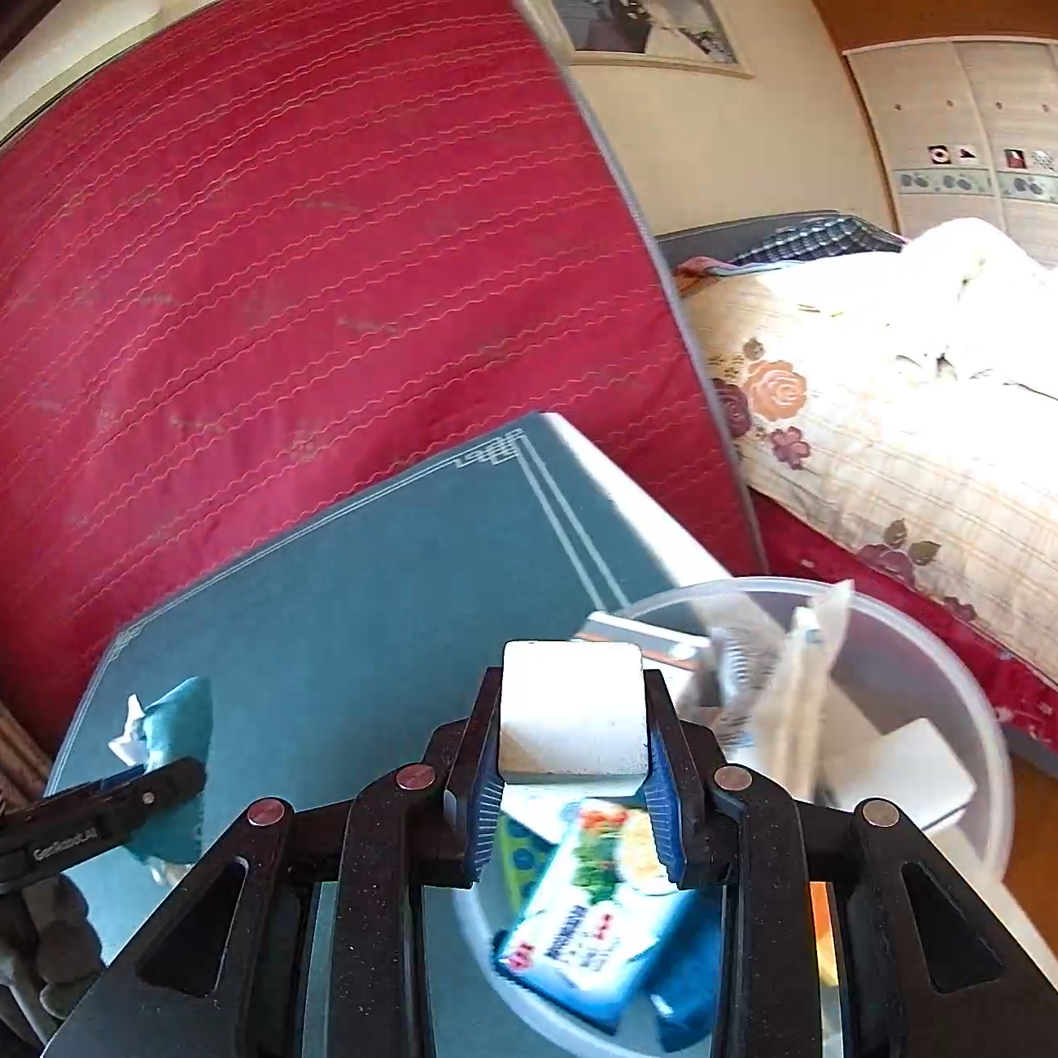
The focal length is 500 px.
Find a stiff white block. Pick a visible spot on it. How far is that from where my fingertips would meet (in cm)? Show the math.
Where the fingertips would meet: at (573, 690), depth ~ 12.9 cm
Stiff white block: at (570, 699), depth ~ 9.9 cm
Ahead = object depth - fingertip depth = 9.9 - 12.9 = -3.0 cm
Right of the fingertips ~ -0.1 cm
Down from the fingertips ~ -0.7 cm
Straight-line distance = sqrt(ahead**2 + right**2 + down**2) = sqrt((-3.0)**2 + (-0.1)**2 + (-0.7)**2) = 3.1 cm
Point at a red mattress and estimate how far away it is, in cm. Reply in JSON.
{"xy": [304, 244], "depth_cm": 58.5}
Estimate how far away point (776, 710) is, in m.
0.164
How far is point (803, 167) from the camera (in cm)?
175.9
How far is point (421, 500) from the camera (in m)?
0.526
